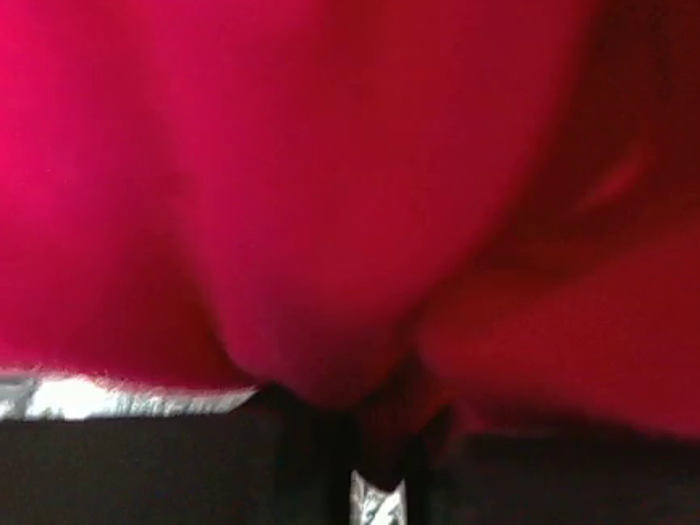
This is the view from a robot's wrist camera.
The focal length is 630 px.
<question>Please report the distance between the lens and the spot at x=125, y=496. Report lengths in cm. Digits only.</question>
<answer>3.6</answer>
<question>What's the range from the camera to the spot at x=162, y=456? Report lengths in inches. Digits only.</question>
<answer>1.6</answer>
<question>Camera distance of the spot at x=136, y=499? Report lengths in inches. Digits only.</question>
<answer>1.5</answer>
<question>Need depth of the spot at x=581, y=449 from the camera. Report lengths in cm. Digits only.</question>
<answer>3.4</answer>
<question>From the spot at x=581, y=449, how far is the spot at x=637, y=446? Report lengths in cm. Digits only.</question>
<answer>0.3</answer>
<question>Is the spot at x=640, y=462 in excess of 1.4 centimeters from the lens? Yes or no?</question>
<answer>Yes</answer>
